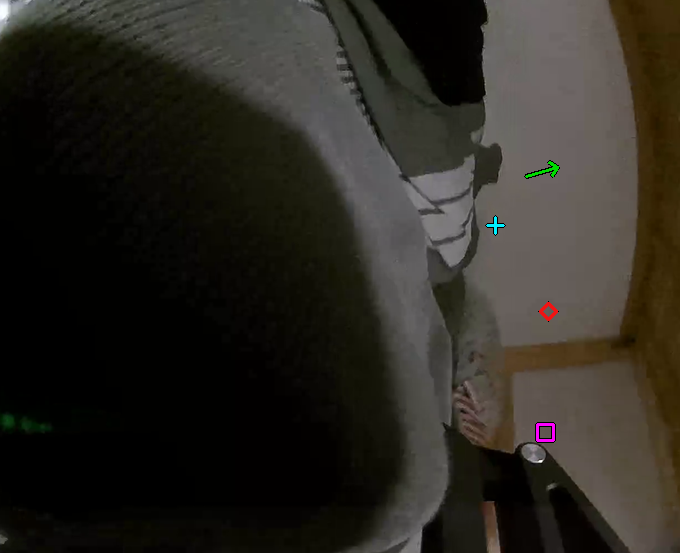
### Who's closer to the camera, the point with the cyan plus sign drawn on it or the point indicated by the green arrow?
point indicated by the green arrow

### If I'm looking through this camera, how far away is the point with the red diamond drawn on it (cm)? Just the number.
125.5

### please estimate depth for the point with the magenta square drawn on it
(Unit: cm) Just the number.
110.9

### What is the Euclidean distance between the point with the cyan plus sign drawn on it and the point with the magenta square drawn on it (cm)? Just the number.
86.4

